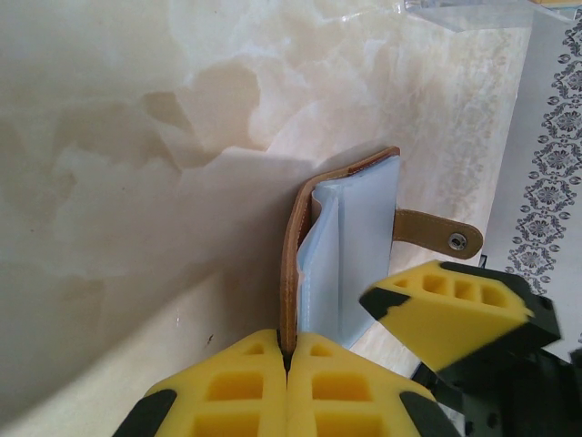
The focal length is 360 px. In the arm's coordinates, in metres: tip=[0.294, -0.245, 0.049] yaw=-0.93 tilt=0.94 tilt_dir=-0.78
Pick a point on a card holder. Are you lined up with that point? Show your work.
Card holder: pixel (350, 237)
Where the gripper would land if lowered vertically: (200, 308)
Error right in the picture ~ 0.069 m
Error up in the picture ~ 0.007 m
Picture right, in the arm's axes = (cos(yaw), sin(yaw)) = (cos(-0.93), sin(-0.93)) = (0.598, -0.802)
Picture up, in the arm's axes = (-sin(yaw), cos(yaw)) = (0.802, 0.598)
Move = error right * picture right + error up * picture up = 0.069 * (0.598, -0.802) + 0.007 * (0.802, 0.598) = (0.047, -0.051) m
New position = tip + move = (0.294, -0.245) + (0.047, -0.051) = (0.341, -0.296) m
Length of the move = sqrt(0.047**2 + (-0.051)**2) = 0.069 m
Lined up (within 0.02 m)? 0.069 >= 0.02, so no
